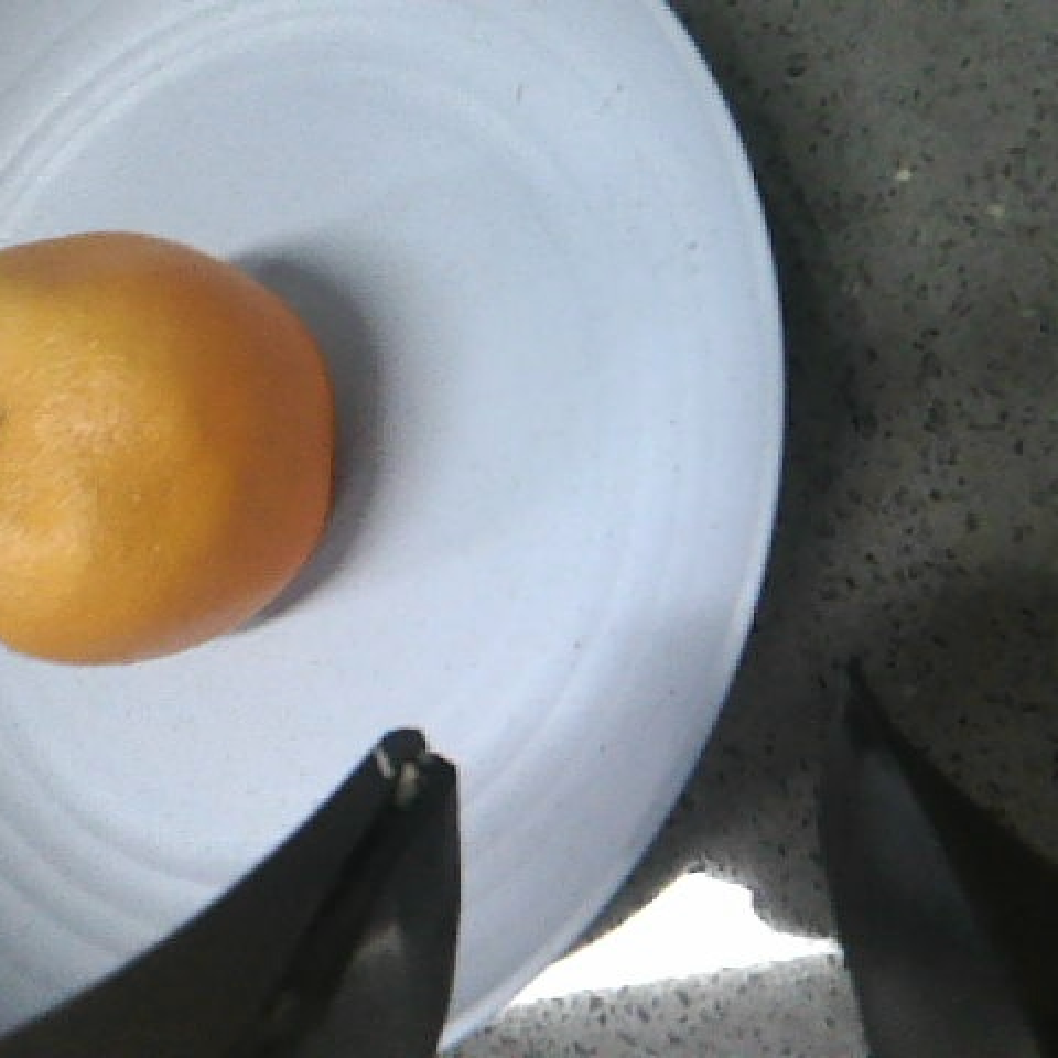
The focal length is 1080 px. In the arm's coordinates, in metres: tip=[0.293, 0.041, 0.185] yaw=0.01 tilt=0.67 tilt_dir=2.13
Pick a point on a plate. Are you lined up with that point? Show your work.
Plate: at (497, 197)
Going straight down, the gripper lands at: (794, 771)
Gap right in the image ≈ -0.049 m
Gap up in the image ≈ 0.106 m
Image right, in the arm's axes = (cos(yaw), sin(yaw)) = (cos(0.01), sin(0.01)) = (1.000, 0.010)
Image up, in the arm's axes = (-sin(yaw), cos(yaw)) = (-0.010, 1.000)
Move = gap right × image right + gap up × image up = -0.049 × (1.000, 0.010) + 0.106 × (-0.010, 1.000) = (-0.050, 0.106) m
Target = tip + move = (0.293, 0.041) + (-0.050, 0.106) = (0.243, 0.147) m
Length of the move = √((-0.050)² + 0.106²) = 0.117 m
Lined up (within 0.02 m)? 0.117 ≥ 0.02, so no
